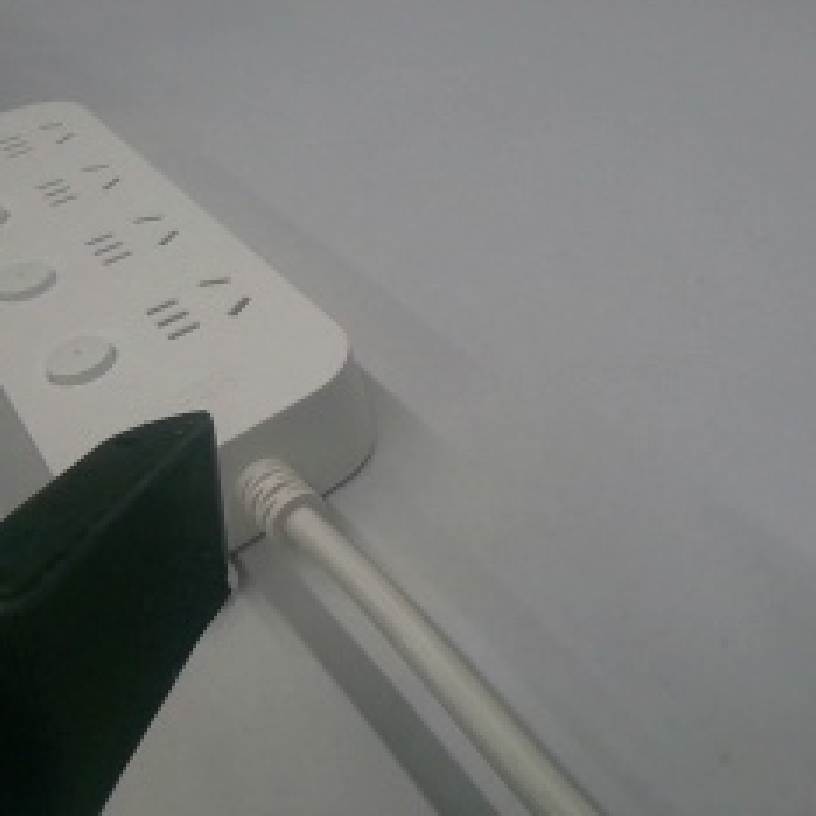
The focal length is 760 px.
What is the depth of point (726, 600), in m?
0.158
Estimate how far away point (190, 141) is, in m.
0.322
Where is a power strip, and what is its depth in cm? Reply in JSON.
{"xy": [138, 323], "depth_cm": 18.3}
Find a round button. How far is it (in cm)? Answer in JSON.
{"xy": [82, 358], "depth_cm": 17.0}
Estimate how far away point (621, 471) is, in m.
0.185
